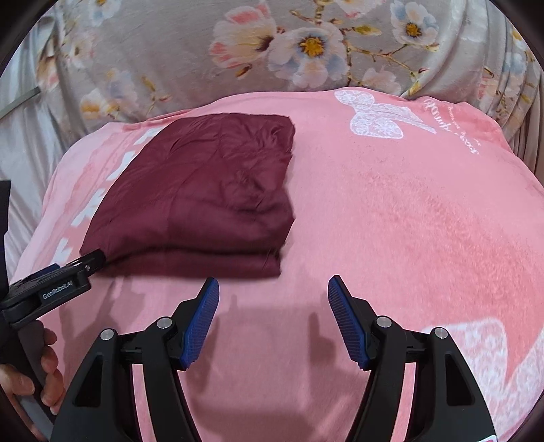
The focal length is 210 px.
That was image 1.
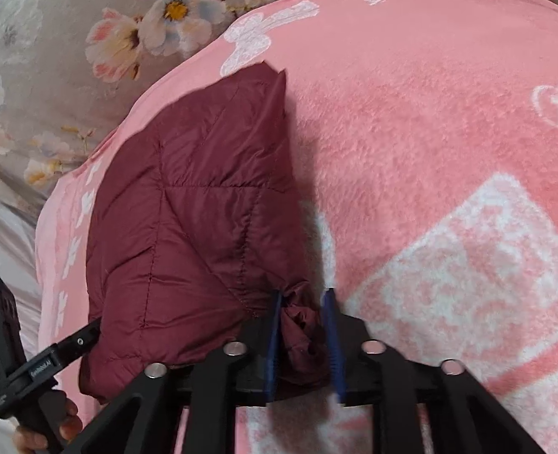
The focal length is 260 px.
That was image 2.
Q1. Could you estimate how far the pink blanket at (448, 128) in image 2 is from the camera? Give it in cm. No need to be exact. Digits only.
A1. 13

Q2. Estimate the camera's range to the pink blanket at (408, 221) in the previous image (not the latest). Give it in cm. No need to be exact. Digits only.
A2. 19

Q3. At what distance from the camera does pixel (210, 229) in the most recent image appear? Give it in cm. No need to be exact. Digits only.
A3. 13

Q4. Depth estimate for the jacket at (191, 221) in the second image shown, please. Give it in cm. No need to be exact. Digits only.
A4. 13

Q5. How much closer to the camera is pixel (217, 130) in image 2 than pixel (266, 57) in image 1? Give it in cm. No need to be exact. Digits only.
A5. 27

